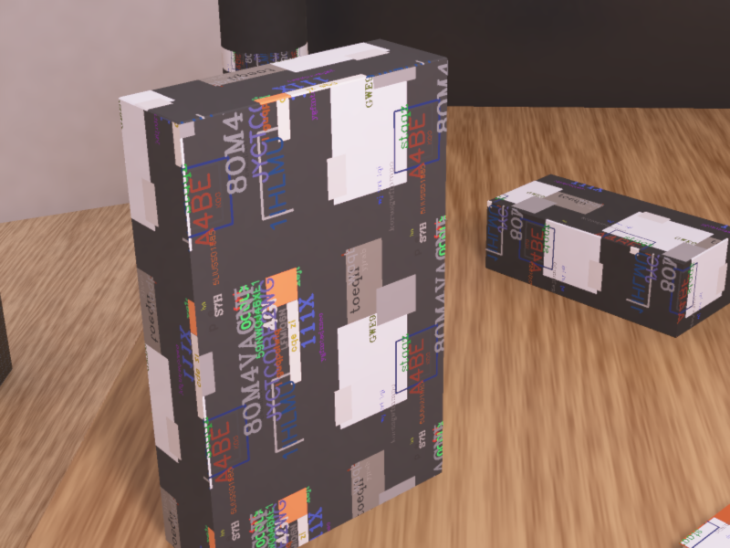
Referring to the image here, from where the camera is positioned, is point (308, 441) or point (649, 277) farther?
point (649, 277)

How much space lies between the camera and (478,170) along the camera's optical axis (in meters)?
1.318

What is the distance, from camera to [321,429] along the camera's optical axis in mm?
707

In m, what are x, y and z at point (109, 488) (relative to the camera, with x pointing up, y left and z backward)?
(-0.141, 0.168, -0.787)

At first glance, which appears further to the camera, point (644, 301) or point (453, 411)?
point (644, 301)

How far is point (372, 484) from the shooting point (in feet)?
2.472

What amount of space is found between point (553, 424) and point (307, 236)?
0.939 ft

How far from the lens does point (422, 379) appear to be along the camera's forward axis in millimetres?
752

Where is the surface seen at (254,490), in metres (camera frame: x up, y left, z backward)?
(-0.124, 0.064, -0.687)

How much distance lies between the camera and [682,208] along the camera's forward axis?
1208 mm

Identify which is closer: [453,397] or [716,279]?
[453,397]

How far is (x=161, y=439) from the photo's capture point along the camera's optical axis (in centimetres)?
69.7

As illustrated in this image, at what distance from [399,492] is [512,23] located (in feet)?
2.804

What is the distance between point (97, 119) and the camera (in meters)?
3.350

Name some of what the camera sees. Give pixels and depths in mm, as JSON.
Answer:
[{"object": "box", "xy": [291, 289], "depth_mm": 656}]

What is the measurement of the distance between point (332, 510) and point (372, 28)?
2.908ft

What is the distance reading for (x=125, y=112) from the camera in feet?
2.017

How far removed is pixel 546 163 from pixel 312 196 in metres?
0.734
